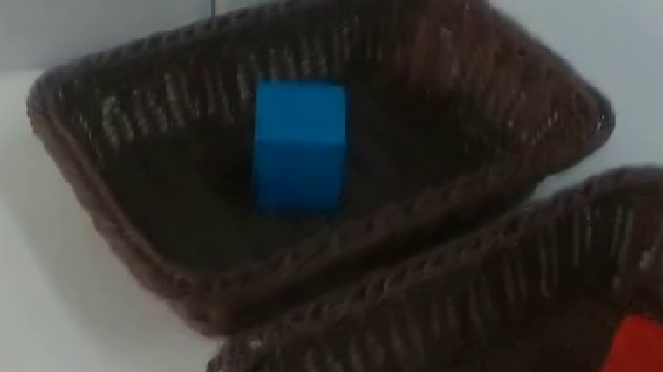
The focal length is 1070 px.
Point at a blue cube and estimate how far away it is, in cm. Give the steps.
Location: (300, 116)
Endpoints: (300, 82), (300, 208)
Size in the image = 208 - 82 = 126 px
Real size ~ 6.9 cm
Depth = focal length * real size / size in the image = 1070 * 6.9 / 126 = 58.6 cm
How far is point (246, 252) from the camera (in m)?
0.58
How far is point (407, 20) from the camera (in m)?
0.69
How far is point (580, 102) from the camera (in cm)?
60.3
